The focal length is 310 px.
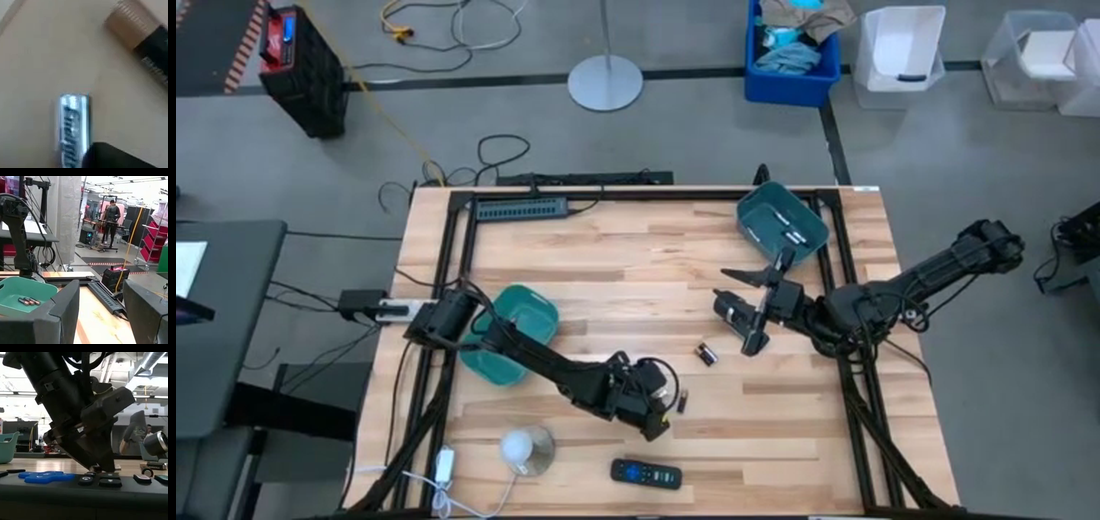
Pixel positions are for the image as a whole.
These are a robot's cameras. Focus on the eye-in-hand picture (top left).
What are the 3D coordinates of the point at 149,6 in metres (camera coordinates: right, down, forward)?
(0.024, -0.030, 0.130)

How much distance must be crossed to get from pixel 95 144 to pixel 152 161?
0.079ft

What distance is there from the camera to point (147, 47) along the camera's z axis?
117 millimetres

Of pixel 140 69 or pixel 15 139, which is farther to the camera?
pixel 140 69

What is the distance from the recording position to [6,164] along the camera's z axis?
0.100m

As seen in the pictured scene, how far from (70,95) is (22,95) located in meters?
0.017

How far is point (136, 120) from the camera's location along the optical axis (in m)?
0.119

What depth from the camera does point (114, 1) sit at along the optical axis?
12.6 cm

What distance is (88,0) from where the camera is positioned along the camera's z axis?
123 millimetres

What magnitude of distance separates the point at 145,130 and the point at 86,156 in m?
0.028

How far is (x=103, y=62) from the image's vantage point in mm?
119

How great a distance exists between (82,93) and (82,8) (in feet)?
0.106

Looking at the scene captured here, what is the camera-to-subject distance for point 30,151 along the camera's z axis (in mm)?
104

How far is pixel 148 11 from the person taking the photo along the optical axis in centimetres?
12.0

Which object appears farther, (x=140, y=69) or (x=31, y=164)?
(x=140, y=69)

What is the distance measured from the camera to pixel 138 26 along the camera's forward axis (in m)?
0.116

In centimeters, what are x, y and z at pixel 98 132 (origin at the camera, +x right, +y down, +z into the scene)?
(0.5, 1.7, 11.3)

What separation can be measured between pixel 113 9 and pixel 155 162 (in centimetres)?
5.9

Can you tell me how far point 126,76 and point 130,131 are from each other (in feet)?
0.065

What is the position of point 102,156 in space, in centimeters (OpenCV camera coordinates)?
(0.5, 2.2, 9.6)
